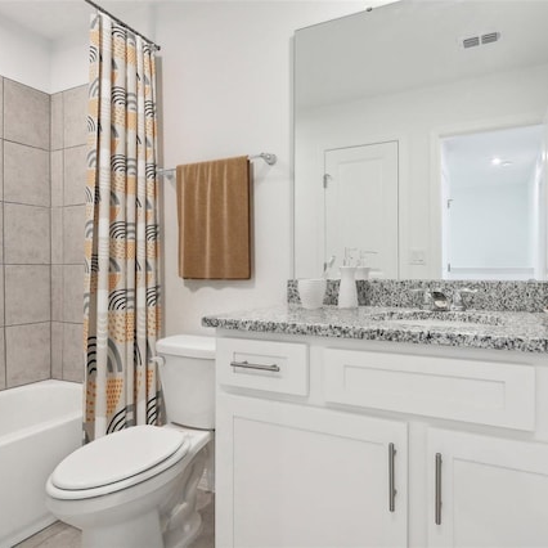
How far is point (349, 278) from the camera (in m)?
1.588
